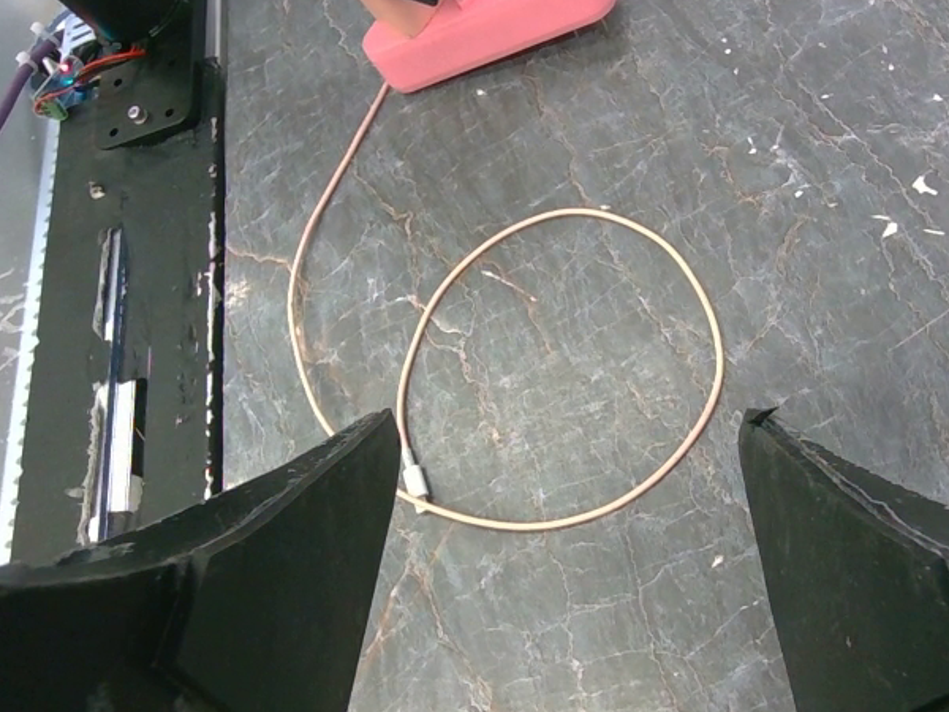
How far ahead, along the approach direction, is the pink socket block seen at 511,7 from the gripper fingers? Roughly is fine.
0.26 meters
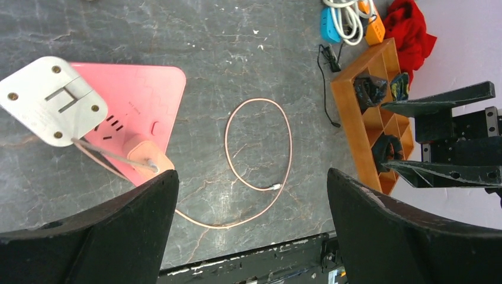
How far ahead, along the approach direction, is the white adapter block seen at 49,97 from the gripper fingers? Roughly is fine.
0.08 meters
